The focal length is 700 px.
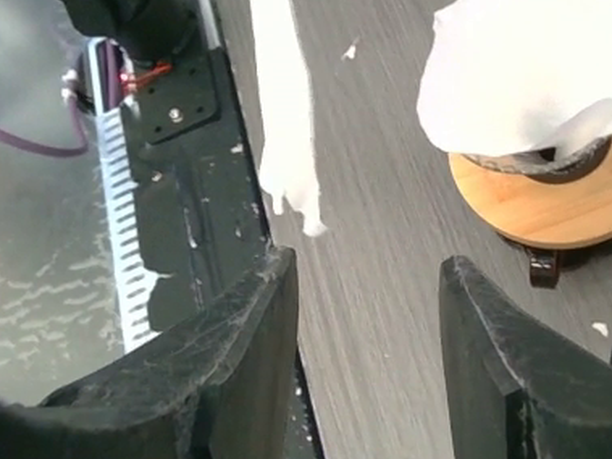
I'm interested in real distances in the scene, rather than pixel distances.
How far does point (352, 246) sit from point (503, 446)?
42.0cm

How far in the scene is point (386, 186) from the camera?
49.7 cm

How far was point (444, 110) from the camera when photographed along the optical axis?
0.310 m

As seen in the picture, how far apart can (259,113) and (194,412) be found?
1.655ft

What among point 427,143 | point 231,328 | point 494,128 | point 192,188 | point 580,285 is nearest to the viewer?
point 231,328

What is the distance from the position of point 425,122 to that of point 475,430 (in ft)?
0.764

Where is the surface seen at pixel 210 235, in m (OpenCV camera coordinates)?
(-0.070, 0.003, 0.543)

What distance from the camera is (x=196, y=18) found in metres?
0.613

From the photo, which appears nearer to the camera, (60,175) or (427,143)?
(427,143)

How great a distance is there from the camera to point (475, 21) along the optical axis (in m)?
0.314

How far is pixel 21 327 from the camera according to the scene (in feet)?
1.932

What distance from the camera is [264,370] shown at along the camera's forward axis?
4.31 inches

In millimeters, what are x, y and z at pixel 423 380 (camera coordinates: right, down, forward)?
(76, 96, 446)

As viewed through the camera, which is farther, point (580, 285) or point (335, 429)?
point (335, 429)

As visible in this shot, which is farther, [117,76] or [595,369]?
[117,76]

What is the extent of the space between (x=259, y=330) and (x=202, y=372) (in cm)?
1.9

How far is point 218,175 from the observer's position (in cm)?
55.7

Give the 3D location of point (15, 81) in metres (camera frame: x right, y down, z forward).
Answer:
(-0.275, -0.142, 0.690)

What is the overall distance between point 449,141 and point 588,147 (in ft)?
0.196

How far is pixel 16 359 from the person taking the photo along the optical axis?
581 mm

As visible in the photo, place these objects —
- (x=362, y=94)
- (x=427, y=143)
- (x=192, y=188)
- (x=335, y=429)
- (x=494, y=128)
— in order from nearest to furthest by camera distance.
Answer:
1. (x=494, y=128)
2. (x=335, y=429)
3. (x=427, y=143)
4. (x=362, y=94)
5. (x=192, y=188)

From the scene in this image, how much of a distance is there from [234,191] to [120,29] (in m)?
0.151

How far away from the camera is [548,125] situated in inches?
10.90
